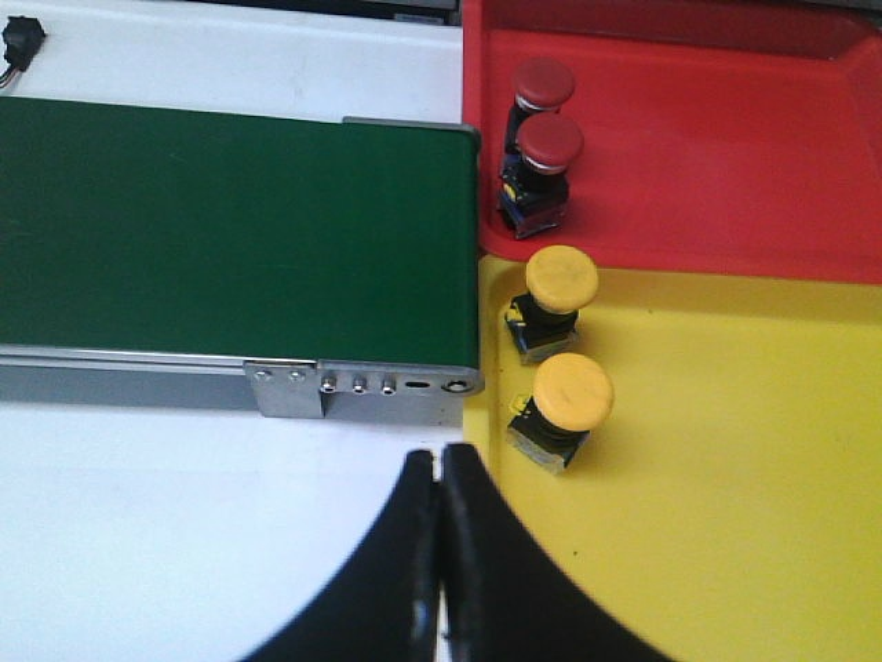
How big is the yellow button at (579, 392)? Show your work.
Real span ≈ 3.6 cm
Opposite edges: (534, 392), (612, 392)
Apparent span = 612 − 534 = 78 px
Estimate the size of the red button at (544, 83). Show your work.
Real span ≈ 3.6 cm
Opposite edges: (513, 83), (573, 83)
Apparent span = 573 − 513 = 60 px
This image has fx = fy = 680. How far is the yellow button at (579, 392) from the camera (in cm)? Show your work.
Distance = focal length × real span ÷ apparent span = 680 × 3.6 ÷ 78 = 31.4 cm
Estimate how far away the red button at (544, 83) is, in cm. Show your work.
Distance = focal length × real span ÷ apparent span = 680 × 3.6 ÷ 60 = 40.8 cm
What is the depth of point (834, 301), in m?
0.415
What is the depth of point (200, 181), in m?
0.360
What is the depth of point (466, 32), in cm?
48.9
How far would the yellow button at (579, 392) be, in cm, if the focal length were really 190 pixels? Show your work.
Distance = focal length × real span ÷ apparent span = 190 × 3.6 ÷ 78 = 8.8 cm
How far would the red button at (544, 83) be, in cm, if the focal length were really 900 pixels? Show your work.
Distance = focal length × real span ÷ apparent span = 900 × 3.6 ÷ 60 = 54.0 cm
